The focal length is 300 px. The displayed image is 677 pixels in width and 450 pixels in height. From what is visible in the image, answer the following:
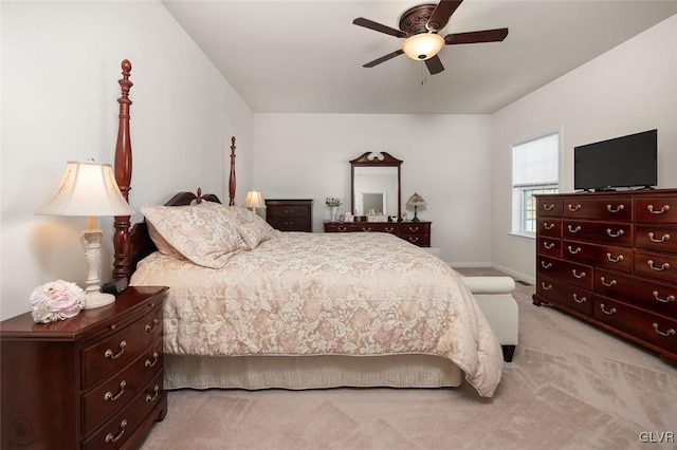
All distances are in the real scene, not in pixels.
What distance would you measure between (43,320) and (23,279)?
0.43m

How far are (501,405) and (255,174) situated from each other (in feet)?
15.1

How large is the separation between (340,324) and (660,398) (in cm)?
187

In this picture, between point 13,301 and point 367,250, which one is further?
point 367,250

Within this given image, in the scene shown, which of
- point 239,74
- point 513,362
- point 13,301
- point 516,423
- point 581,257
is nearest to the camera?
point 13,301

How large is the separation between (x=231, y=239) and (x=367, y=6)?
6.72ft

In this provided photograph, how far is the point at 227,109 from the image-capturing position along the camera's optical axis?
3791 mm

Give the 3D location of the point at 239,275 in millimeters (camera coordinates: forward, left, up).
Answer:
(1644, 541, -275)

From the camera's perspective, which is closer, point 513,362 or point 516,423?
point 516,423

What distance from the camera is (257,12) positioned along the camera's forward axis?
2.39m

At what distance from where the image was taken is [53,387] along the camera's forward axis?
3.24 feet

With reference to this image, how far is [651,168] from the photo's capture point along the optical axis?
7.74 ft

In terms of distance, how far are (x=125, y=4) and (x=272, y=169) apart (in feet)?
10.8

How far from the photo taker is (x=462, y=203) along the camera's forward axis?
5.36m

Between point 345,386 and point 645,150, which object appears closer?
point 345,386

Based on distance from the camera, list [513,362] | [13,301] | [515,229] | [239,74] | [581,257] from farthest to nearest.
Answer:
[515,229]
[239,74]
[581,257]
[513,362]
[13,301]

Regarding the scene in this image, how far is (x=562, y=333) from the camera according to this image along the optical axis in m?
2.58

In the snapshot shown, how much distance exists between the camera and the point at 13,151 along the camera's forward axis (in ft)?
4.05

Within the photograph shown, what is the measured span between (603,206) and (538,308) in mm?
1241

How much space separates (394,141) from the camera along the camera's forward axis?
17.2ft

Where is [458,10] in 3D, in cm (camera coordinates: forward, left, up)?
(239, -95, 171)

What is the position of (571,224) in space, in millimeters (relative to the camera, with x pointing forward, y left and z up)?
(2850, -2213, 5)

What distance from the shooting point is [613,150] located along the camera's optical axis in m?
2.66
